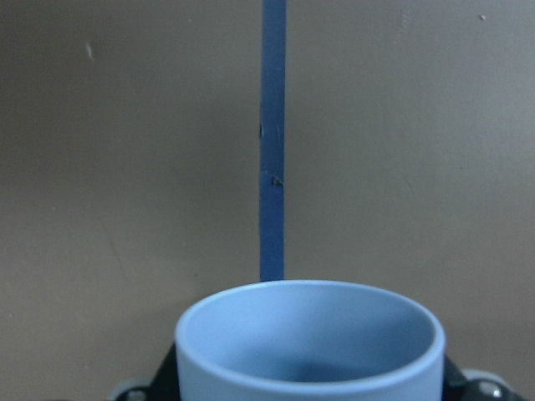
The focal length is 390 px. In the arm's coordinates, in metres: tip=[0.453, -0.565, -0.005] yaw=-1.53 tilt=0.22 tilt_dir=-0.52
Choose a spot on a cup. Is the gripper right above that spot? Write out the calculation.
Cup: pixel (296, 340)
Going straight down, the gripper lands at: (298, 341)
Gap right in the image ≈ -0.003 m
Gap up in the image ≈ 0.004 m
Image right, in the arm's axes = (cos(yaw), sin(yaw)) = (cos(-1.53), sin(-1.53)) = (0.041, -0.999)
Image up, in the arm's axes = (-sin(yaw), cos(yaw)) = (0.999, 0.041)
Move = gap right * image right + gap up * image up = -0.003 * (0.041, -0.999) + 0.004 * (0.999, 0.041) = (0.004, 0.003) m
New position = tip + move = (0.453, -0.565) + (0.004, 0.003) = (0.457, -0.562) m
Length of the move = sqrt(0.004^2 + 0.003^2) = 0.005 m
Lined up (within 0.02 m)? 0.005 < 0.02, so yes
